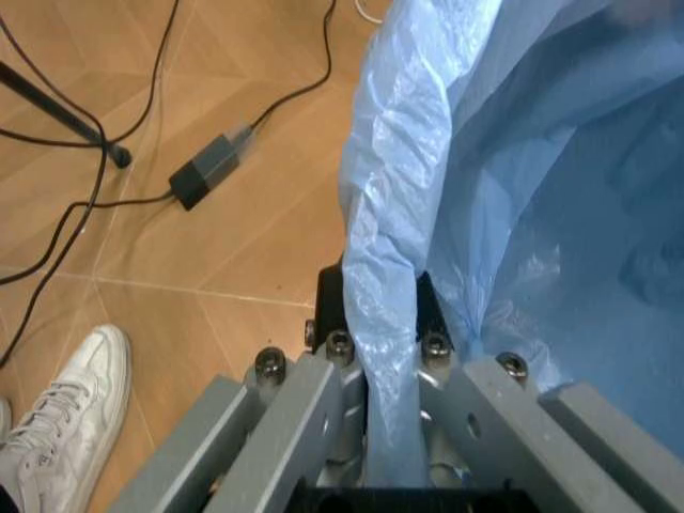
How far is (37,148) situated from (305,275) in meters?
0.620

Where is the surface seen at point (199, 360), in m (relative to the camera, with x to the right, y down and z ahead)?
(-0.227, 0.124, 0.549)

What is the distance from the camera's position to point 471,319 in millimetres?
228

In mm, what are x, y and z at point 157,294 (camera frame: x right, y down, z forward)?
(-317, 48, 591)

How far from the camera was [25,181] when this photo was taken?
68.7 cm

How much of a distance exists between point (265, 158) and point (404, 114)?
0.625m

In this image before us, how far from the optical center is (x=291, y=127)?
2.339 ft

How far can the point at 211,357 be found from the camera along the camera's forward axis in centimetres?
55.0

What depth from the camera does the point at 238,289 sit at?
1.937ft

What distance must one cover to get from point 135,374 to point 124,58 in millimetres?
588

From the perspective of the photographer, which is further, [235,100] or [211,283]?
[235,100]

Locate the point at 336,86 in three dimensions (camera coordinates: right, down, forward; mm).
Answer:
(-12, -279, 751)

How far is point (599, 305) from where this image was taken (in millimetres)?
206

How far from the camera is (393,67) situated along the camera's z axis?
0.098m

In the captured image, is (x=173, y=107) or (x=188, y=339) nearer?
(x=188, y=339)

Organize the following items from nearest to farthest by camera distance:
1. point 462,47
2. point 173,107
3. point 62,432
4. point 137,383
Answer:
1. point 462,47
2. point 62,432
3. point 137,383
4. point 173,107

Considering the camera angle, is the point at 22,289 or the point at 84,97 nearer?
the point at 22,289

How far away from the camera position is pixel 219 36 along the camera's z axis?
0.822 metres

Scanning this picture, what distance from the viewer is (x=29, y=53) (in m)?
0.813

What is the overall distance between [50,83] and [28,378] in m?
0.528

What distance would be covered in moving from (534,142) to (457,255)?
65 mm

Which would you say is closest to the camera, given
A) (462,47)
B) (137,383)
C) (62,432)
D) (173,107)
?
(462,47)

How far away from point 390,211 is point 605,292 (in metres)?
0.182
